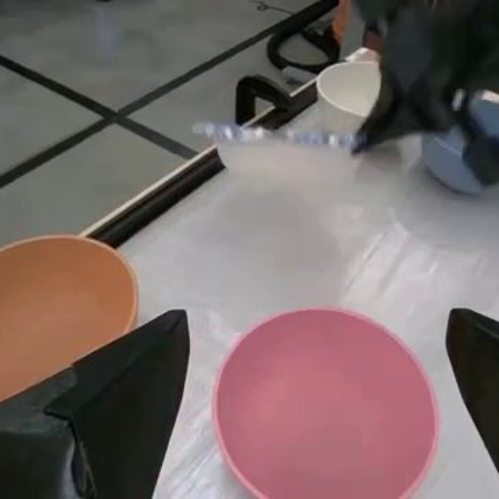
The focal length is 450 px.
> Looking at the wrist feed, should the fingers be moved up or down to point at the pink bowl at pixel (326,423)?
down
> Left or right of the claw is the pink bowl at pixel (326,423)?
right
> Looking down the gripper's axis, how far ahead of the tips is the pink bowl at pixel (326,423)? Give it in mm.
181
